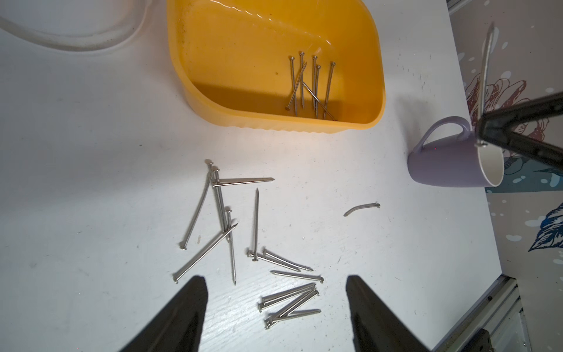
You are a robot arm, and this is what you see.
(1) am i left of the lilac mug located at (446,163)
Solution: yes
(2) Looking down from my wrist, is the thin grey metal nail located at (179,274) off to my left?
Solution: yes
(3) In gripper-forward terms, how far away is the thin grey metal nail located at (179,274) from the tips, in inches?
Solution: 2.6
(4) How far must you still advance to be level with the lilac mug located at (446,163), in inches?
Solution: 8.4
